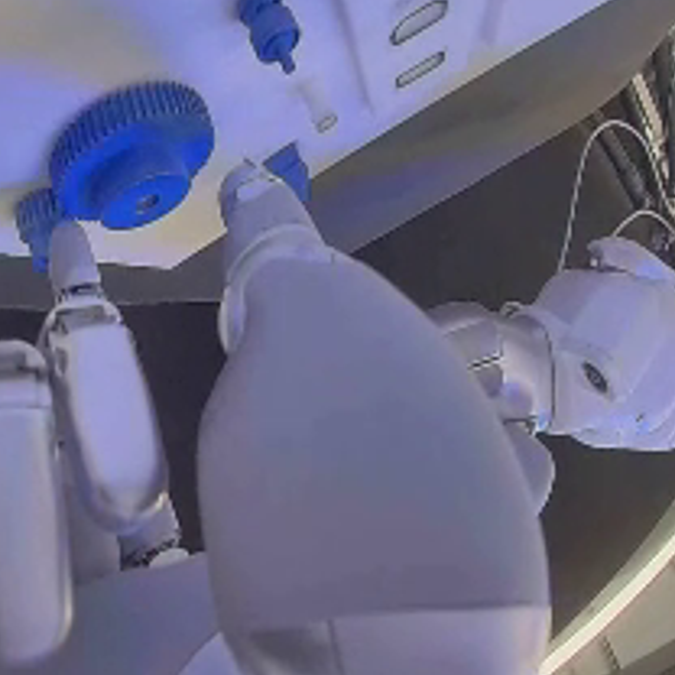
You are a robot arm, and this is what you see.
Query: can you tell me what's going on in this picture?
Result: a white robot hand is reaching toward a white board with blue gears on it, with another white robotic part off to the right.
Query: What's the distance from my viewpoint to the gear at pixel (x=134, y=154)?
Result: 4.8 in
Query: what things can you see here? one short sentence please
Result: there are blue gears and other blue parts, a white board, white robot hand parts and a thin pale cable.
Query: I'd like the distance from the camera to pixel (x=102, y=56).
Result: 3.8 in
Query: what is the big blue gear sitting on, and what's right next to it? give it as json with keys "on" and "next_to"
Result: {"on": "white board", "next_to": "smaller blue gear"}
